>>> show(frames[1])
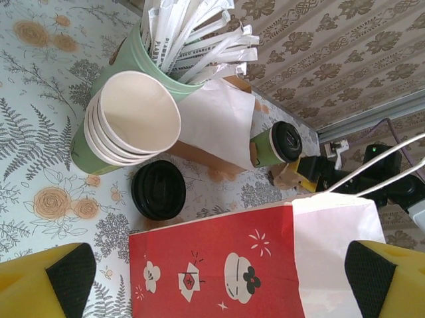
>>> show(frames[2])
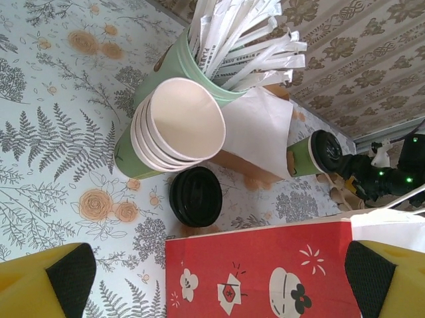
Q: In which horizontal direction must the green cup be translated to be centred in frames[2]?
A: left
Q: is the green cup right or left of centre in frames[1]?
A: right
